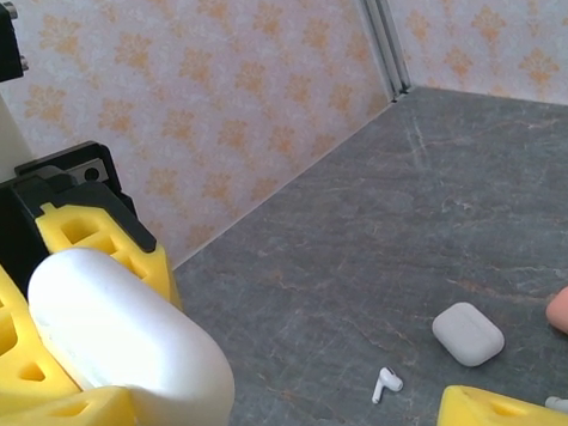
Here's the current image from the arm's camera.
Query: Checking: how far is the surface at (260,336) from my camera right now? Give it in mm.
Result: 529 mm
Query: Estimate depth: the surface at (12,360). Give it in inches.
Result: 4.5 in
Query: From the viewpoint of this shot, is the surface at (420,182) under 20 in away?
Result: no
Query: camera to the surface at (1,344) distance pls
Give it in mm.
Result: 120 mm
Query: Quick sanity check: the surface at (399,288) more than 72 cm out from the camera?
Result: no
